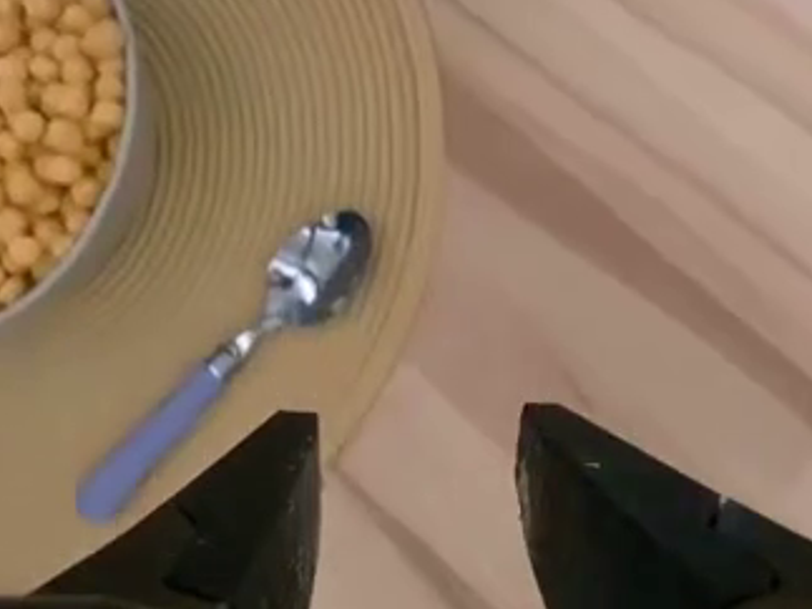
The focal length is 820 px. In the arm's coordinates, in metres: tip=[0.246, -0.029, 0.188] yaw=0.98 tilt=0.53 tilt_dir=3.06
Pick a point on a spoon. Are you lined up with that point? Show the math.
Spoon: at (320, 260)
Spot straight below the gripper: (525, 388)
Gap right in the picture ~ -0.073 m
Gap up in the picture ~ 0.048 m
Picture right, in the arm's axes = (cos(yaw), sin(yaw)) = (cos(0.98), sin(0.98)) = (0.557, 0.830)
Picture up, in the arm's axes = (-sin(yaw), cos(yaw)) = (-0.830, 0.557)
Move = gap right * picture right + gap up * picture up = -0.073 * (0.557, 0.830) + 0.048 * (-0.830, 0.557) = (-0.081, -0.034) m
Target = tip + move = (0.246, -0.029) + (-0.081, -0.034) = (0.165, -0.063) m
Length of the move = sqrt((-0.081)**2 + (-0.034)**2) = 0.088 m
Lined up (within 0.02 m)? 0.088 >= 0.02, so no
